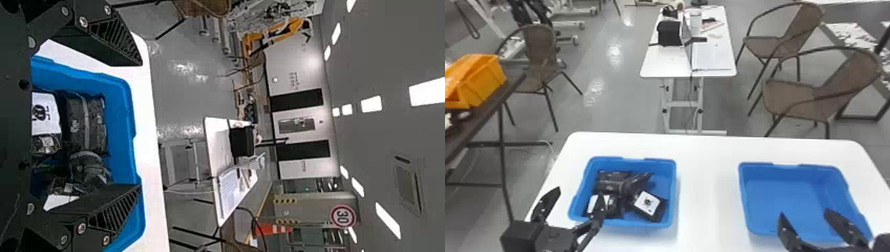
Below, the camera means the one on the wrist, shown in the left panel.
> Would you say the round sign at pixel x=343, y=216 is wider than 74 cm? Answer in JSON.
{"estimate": false}
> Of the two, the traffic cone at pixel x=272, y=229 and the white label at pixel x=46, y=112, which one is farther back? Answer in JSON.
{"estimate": "traffic cone"}
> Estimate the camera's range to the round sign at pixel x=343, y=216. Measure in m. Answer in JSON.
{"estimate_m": 4.361}
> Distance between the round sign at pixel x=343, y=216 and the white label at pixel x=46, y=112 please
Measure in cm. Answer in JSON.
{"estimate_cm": 511.5}
